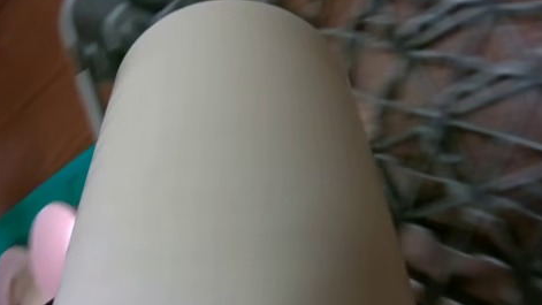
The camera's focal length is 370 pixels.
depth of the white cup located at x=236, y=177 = 6.6 centimetres
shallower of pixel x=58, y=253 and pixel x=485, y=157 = Pixel x=485, y=157
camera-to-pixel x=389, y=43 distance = 27.3 centimetres
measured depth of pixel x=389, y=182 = 27.9 centimetres
